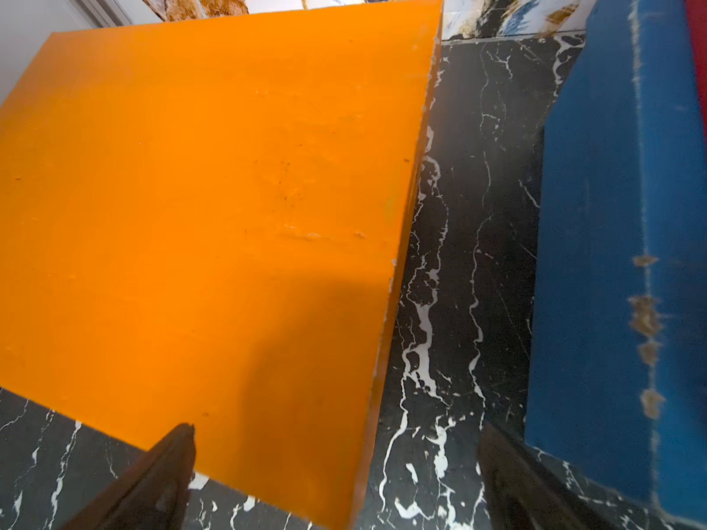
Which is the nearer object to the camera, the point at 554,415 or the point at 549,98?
the point at 554,415

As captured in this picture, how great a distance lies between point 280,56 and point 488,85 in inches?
8.87

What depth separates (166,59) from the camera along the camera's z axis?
0.660 ft

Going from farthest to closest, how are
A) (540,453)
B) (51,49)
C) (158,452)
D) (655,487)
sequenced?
1. (51,49)
2. (540,453)
3. (655,487)
4. (158,452)

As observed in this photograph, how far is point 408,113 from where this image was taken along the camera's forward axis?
0.494 ft

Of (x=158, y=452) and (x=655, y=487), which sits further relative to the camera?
(x=655, y=487)

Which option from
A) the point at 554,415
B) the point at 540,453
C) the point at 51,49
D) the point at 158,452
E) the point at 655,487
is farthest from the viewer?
the point at 51,49

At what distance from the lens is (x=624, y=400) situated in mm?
113

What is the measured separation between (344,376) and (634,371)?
10.4 centimetres

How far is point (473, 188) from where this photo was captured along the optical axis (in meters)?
0.270

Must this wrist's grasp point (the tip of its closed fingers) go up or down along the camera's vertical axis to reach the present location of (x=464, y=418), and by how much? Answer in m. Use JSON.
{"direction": "down", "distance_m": 0.047}

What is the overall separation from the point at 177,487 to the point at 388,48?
202mm

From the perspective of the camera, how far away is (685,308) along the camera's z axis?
106 millimetres

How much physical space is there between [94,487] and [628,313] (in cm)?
36.4

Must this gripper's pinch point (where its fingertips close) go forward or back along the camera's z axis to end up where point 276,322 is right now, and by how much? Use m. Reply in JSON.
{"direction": "forward", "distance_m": 0.032}

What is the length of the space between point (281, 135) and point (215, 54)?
90 millimetres

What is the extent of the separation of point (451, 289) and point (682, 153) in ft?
0.461

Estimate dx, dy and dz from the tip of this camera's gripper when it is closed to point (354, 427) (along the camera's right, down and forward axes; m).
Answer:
(0.005, 0.004, 0.014)

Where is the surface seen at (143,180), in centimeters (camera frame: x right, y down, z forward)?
(-12.2, -4.6, 16.6)

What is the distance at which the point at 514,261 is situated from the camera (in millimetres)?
242

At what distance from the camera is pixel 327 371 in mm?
117

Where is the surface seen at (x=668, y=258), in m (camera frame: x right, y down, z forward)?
(0.113, -0.002, 0.113)

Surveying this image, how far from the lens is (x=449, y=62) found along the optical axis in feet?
1.070

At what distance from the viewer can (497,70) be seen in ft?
1.025

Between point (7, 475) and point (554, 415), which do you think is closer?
point (554, 415)

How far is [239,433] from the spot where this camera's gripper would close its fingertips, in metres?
0.046

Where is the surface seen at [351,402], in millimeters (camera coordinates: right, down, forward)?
(-1, 48, 112)
